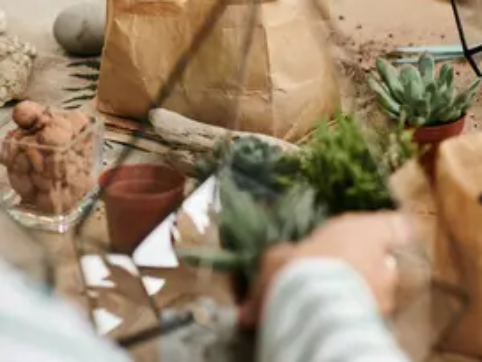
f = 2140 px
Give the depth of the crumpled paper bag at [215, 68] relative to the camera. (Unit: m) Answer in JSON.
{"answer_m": 1.53}
